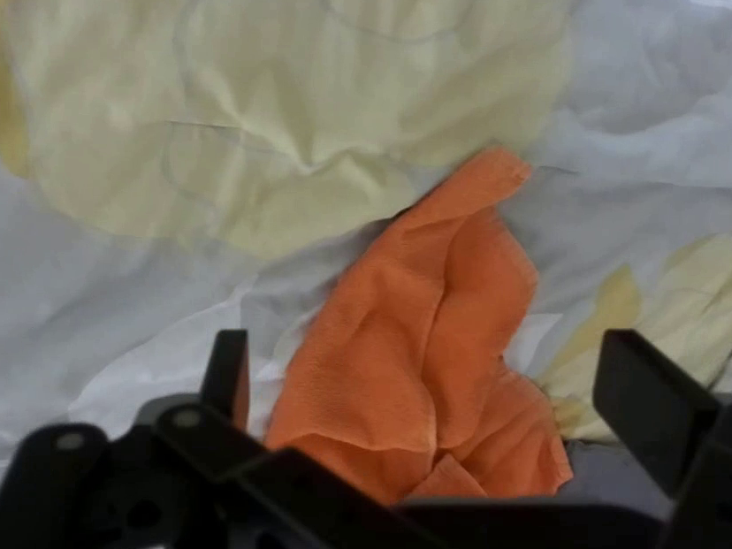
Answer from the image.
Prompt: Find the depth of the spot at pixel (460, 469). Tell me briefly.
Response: That's 59.2 cm.

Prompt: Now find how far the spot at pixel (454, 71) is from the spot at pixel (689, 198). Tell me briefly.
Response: Approximately 27.7 cm.

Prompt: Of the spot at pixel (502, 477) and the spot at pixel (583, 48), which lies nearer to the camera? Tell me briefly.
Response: The spot at pixel (583, 48), I think.

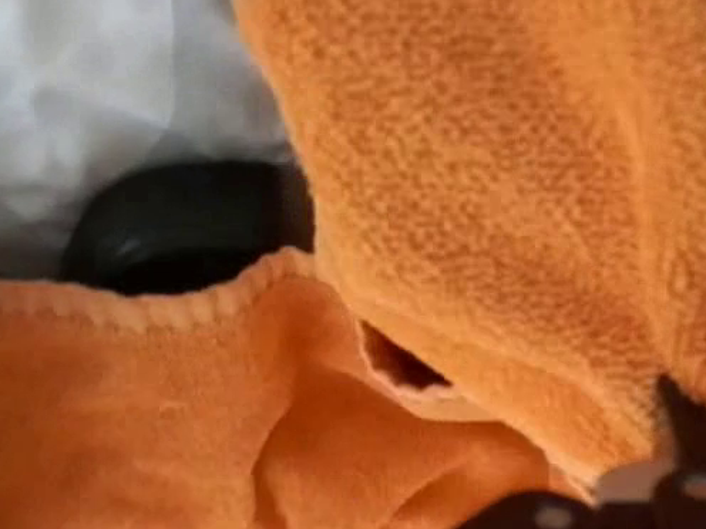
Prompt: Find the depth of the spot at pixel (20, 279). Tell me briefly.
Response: That's 36.6 cm.

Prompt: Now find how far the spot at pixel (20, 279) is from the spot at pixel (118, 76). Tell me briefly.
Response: Approximately 8.3 cm.

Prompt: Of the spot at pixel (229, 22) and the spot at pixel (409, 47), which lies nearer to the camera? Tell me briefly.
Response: The spot at pixel (409, 47), I think.

